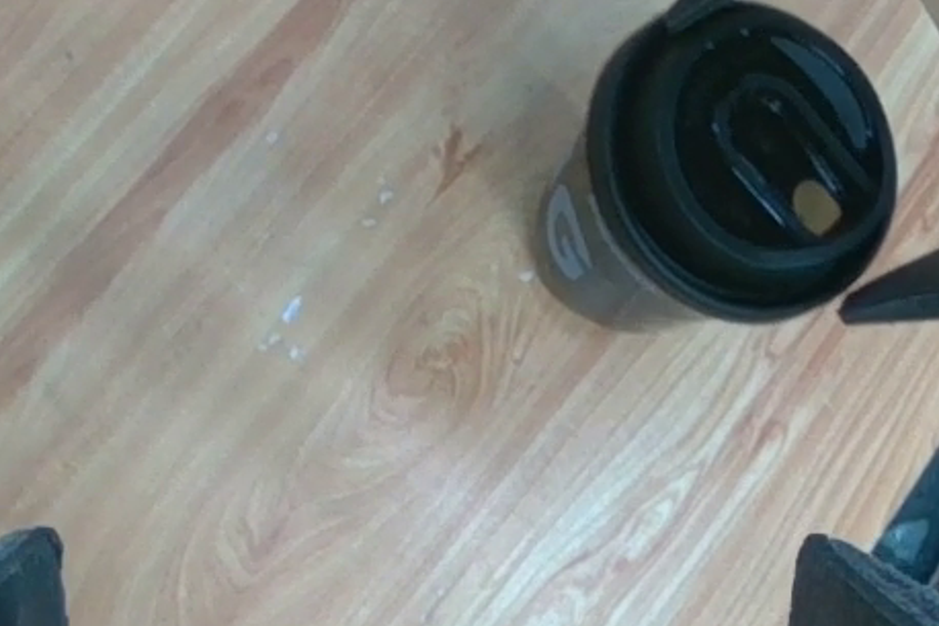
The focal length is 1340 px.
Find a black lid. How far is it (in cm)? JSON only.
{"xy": [737, 124], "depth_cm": 34.8}
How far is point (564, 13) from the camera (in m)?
0.45
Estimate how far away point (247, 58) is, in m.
0.42
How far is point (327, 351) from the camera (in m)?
0.42
